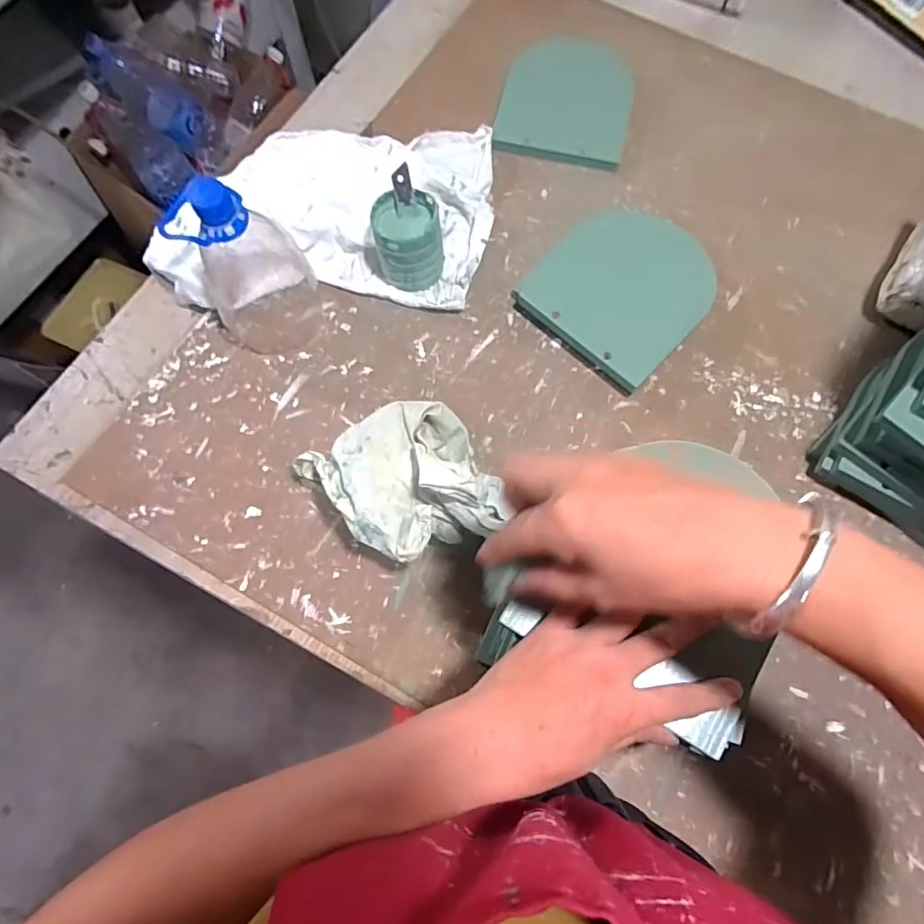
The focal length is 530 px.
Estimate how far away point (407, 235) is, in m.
0.49
